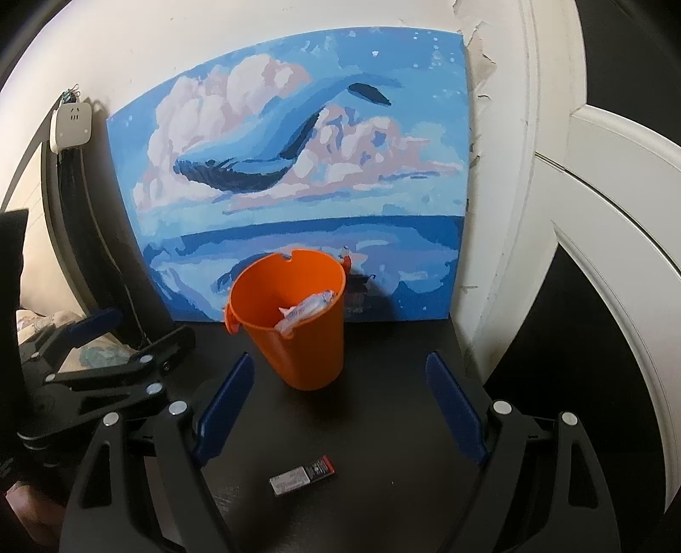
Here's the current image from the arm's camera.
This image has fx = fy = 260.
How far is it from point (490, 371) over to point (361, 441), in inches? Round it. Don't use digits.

twelve inches

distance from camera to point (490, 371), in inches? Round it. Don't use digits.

sixteen inches

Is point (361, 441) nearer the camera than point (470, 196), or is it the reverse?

point (361, 441)

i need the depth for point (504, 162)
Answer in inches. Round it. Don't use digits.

ten inches

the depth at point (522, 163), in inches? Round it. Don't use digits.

ten inches

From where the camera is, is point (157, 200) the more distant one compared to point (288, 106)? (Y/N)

Y

